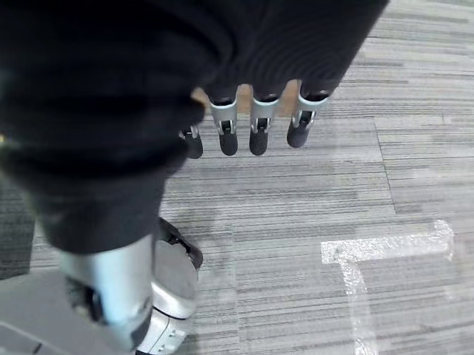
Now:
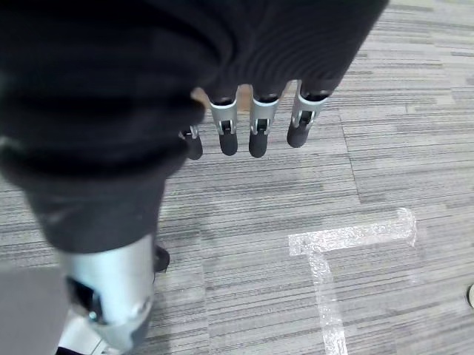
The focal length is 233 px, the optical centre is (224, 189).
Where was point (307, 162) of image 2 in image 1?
[341, 169]
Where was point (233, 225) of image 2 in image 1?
[265, 229]
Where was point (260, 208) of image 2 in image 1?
[292, 213]
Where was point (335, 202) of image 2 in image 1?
[369, 211]
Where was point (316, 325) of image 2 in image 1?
[348, 337]
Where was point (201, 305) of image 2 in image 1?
[232, 307]
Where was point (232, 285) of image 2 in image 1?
[263, 289]
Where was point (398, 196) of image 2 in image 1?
[434, 208]
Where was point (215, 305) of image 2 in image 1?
[245, 308]
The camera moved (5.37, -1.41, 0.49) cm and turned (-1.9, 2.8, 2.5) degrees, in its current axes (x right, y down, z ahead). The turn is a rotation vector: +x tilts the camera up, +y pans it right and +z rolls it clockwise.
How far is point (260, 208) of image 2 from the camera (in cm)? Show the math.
Match in image 1: (292, 213)
Lens distortion: small
Corrected for the turn = (292, 213) rotated by (1.9, -2.8, -2.5) degrees = (280, 202)
Parallax in x = 280 - 260 = 20 px
Pixels from centre = 280 - 224 = 56 px
Depth = (focal length * move right - pixels from centre * move ahead) / parallax = (233 * 5.37 - 56 * 0.49) / 20 = (1251.21 - 27.44) / 20 = 1223.77 / 20 = 61.2 cm
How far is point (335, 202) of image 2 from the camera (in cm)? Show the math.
Match in image 1: (369, 211)
Lens distortion: small
Corrected for the turn = (369, 211) rotated by (1.9, -2.8, -2.5) degrees = (354, 197)
Parallax in x = 354 - 335 = 19 px
Pixels from centre = 354 - 224 = 130 px
Depth = (focal length * move right - pixels from centre * move ahead) / parallax = (233 * 5.37 - 130 * 0.49) / 19 = (1251.21 - 63.7) / 19 = 1187.51 / 19 = 62.5 cm
